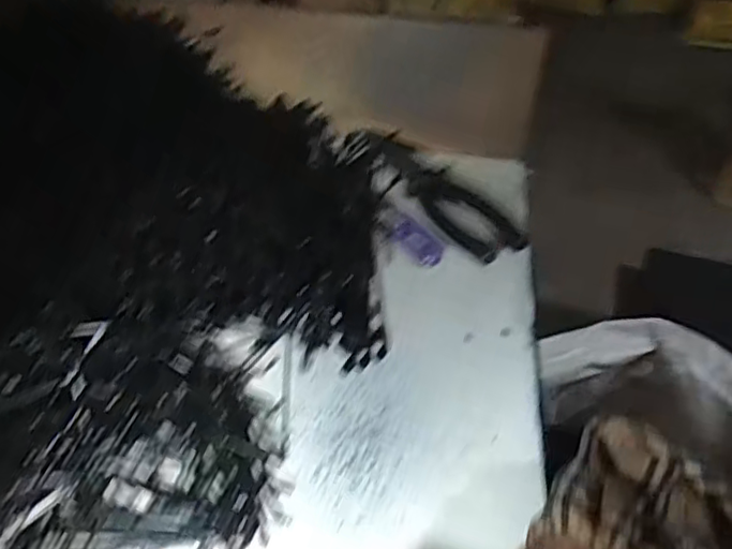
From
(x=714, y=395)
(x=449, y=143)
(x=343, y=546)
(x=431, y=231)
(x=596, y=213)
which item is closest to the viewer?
(x=343, y=546)

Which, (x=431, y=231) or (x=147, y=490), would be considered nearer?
(x=147, y=490)

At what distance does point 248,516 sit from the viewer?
31.1cm

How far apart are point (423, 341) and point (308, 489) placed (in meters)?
0.117

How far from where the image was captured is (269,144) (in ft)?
1.617

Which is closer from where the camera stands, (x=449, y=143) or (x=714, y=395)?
(x=449, y=143)

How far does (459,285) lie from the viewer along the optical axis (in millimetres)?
440

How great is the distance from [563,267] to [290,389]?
135.1 centimetres

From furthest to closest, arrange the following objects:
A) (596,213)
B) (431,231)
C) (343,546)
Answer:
(596,213) → (431,231) → (343,546)

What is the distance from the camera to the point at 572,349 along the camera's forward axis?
2.528 feet

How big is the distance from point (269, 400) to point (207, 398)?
0.033m

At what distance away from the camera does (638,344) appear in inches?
30.74

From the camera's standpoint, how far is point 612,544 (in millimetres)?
237

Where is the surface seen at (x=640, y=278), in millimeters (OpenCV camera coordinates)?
(629, 8, 1542)

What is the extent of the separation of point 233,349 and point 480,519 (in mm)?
169

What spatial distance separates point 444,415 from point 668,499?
0.417ft

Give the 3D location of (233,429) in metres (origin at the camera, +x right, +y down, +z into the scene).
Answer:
(-0.069, 0.080, 0.349)

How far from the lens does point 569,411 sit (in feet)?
2.986

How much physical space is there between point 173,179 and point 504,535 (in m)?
0.266

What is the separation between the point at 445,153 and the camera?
56.5 cm

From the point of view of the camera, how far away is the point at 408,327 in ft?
1.334

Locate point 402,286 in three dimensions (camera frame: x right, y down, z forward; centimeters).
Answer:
(2.4, 0.8, 43.6)

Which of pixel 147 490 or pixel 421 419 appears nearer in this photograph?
pixel 147 490
